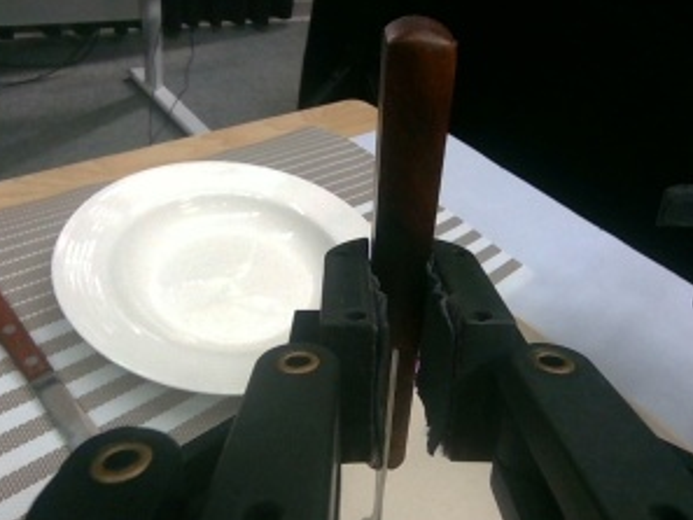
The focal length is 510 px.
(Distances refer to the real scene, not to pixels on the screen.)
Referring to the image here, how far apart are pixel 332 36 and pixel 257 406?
1.507 metres

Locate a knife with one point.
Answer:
[17,346]

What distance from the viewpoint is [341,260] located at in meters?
0.098

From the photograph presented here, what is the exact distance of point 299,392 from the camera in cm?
6.4

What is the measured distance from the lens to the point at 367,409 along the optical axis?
0.079m

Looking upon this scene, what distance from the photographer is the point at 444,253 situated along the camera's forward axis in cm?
10.0

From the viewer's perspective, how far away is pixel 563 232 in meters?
0.508

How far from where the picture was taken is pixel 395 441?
0.381 feet

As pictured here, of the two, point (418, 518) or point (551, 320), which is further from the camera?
point (551, 320)

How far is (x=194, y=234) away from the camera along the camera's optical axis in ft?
1.221

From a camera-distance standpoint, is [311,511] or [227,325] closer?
[311,511]

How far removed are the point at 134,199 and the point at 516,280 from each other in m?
0.310

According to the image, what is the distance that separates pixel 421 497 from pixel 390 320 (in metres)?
0.211

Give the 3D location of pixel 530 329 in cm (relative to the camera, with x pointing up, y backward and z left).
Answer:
(-5.2, -37.7, -13.8)

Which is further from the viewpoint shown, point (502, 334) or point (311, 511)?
point (502, 334)

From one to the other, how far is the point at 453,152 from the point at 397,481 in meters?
0.406

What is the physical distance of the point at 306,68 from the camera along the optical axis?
1552 mm

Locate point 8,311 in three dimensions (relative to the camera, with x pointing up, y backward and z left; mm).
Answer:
(-30, -291, 196)
